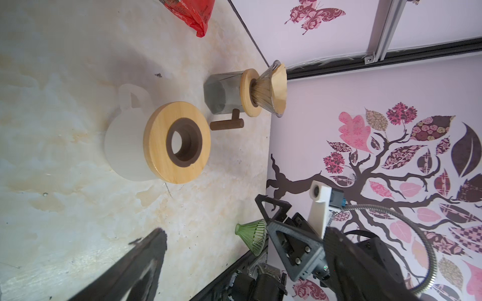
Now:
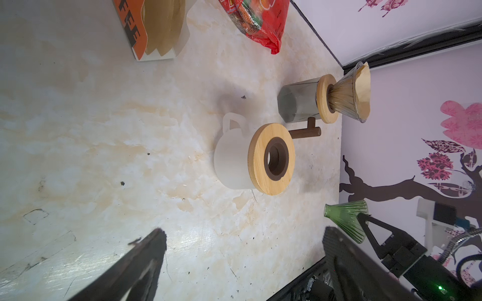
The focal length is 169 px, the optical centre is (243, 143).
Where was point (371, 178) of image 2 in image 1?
[291, 173]
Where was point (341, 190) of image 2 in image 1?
[268, 186]
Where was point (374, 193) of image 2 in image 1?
[293, 186]
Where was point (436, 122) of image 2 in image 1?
[336, 128]
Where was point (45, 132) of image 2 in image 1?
out of view
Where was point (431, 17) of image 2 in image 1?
[335, 43]
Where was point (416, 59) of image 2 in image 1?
[325, 76]
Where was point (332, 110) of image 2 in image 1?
[255, 104]
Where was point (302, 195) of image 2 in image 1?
[229, 190]
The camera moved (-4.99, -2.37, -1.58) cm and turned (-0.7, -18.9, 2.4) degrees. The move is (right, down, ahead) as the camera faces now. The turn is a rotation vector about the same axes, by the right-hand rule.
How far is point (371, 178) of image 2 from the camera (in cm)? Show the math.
Same point in image 1: (291, 173)
Lens distortion: small
With the camera's turn undone = (291, 173) rotated by (0.7, 18.9, -2.4) degrees = (362, 172)
Parallax in x = 362 - 371 = -9 px, too small to triangulate
Depth by eye: about 68.6 cm
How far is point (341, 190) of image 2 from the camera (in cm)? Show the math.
Same point in image 1: (268, 186)
Lens distortion: small
With the camera's turn undone = (268, 186) rotated by (0.7, 18.9, -2.4) degrees = (332, 186)
Parallax in x = 332 - 341 = -9 px, too small to triangulate
Depth by eye: about 76.0 cm
